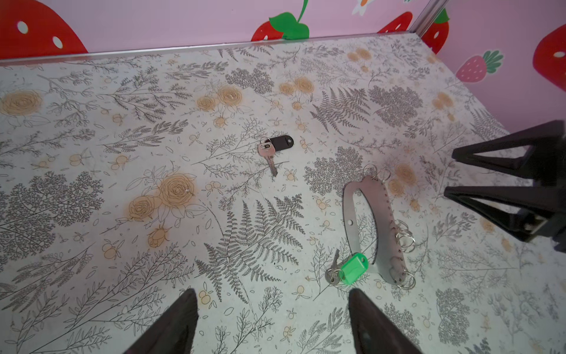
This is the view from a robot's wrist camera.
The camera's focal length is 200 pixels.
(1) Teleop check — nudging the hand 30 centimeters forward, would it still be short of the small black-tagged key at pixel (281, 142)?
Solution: no
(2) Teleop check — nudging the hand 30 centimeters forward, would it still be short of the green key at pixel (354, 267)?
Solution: no
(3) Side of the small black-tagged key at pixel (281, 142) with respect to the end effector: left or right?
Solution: The small black-tagged key at pixel (281, 142)? right.
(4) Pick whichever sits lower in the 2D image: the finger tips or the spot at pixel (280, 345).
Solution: The spot at pixel (280, 345) is lower in the 2D image.
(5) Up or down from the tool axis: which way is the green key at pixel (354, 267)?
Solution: You'd move down.
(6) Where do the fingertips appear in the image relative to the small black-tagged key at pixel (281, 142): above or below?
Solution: The fingertips appear below the small black-tagged key at pixel (281, 142) in the image.
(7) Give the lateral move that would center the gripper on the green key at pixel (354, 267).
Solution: 10.6 centimeters to the right.
